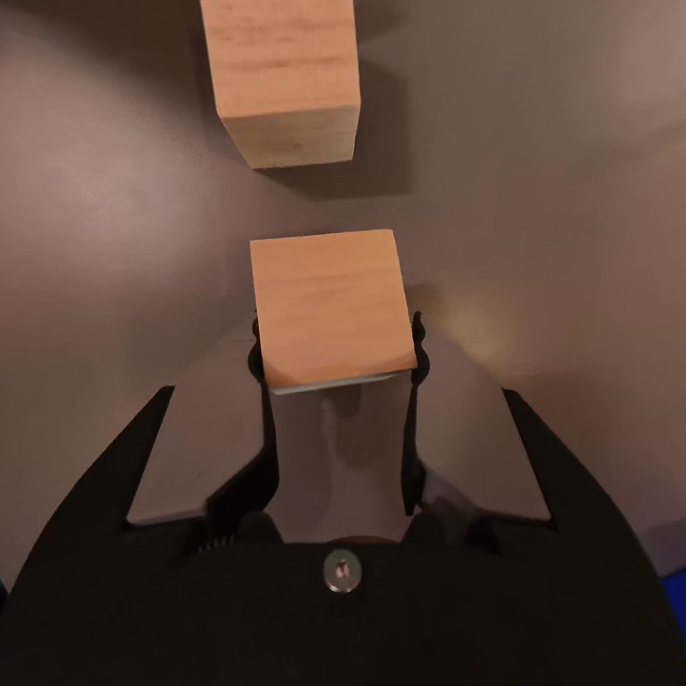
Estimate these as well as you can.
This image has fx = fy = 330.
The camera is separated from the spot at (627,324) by 187 millimeters.
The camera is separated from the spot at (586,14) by 161 millimeters.
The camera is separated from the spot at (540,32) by 161 millimeters.
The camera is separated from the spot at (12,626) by 46 millimeters.
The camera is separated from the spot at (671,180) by 176 millimeters.
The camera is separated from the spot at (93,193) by 163 millimeters.
